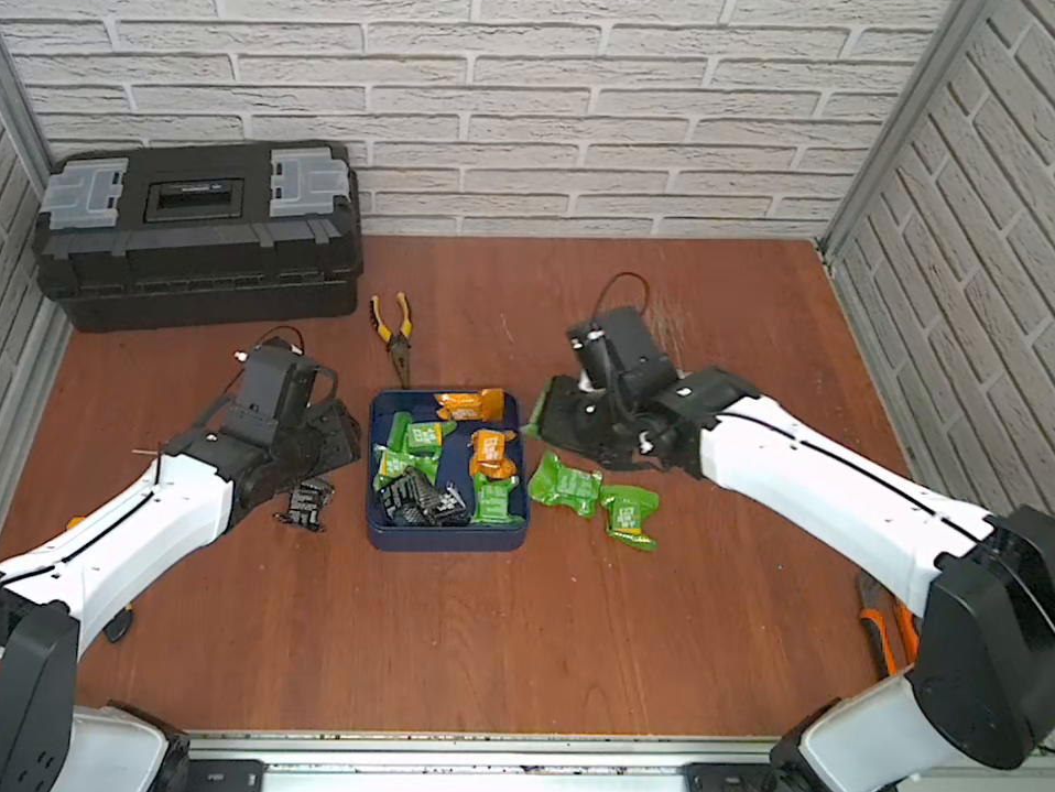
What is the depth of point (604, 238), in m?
1.25
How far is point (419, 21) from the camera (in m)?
1.00
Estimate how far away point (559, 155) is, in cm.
115.8
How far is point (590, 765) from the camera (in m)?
0.79
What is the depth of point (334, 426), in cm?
79.3
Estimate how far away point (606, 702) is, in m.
0.82
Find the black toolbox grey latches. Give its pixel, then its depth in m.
(127, 236), 0.988 m
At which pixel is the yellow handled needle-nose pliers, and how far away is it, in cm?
(399, 344), 110.3 cm
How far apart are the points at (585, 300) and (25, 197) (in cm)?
81.3
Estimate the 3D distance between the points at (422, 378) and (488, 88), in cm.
39.8
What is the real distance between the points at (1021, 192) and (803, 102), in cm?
29.0
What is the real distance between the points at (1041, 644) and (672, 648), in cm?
42.9
